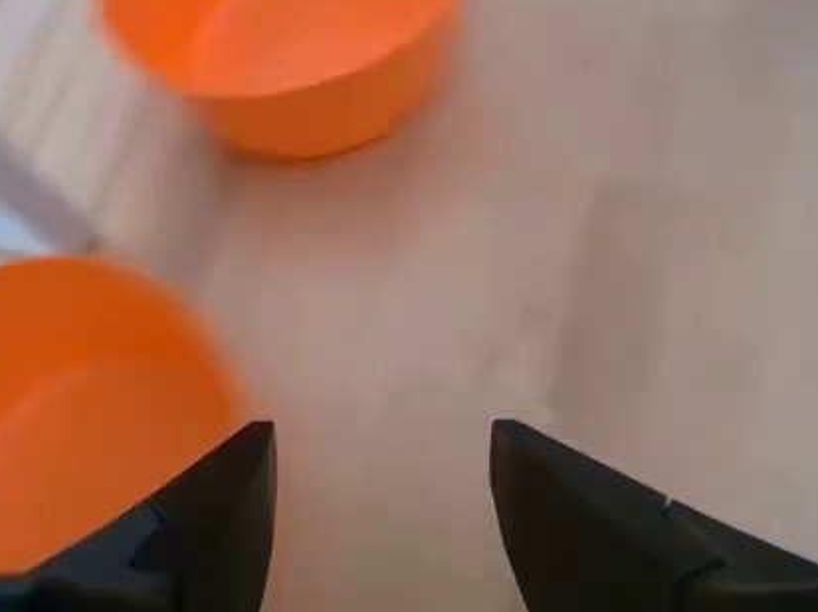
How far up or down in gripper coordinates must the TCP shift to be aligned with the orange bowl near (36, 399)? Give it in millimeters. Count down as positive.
29
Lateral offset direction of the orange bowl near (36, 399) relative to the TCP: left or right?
left
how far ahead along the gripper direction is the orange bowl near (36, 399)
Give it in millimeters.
85
